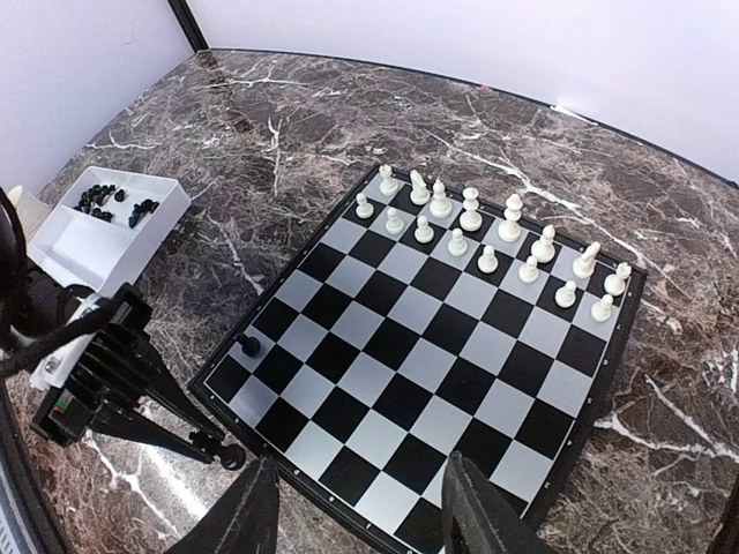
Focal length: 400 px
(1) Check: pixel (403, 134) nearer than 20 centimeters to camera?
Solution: no
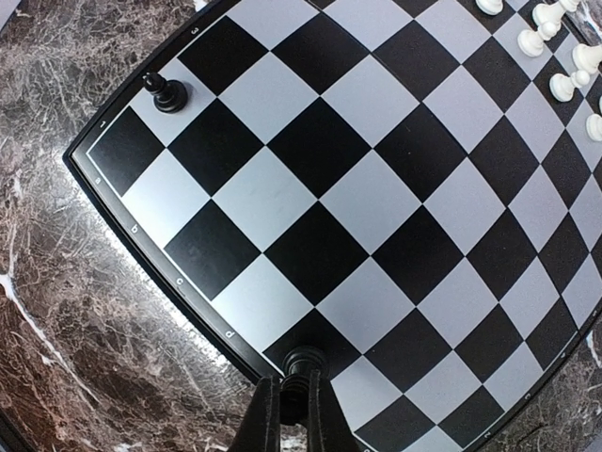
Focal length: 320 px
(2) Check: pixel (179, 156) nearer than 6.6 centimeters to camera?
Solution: no
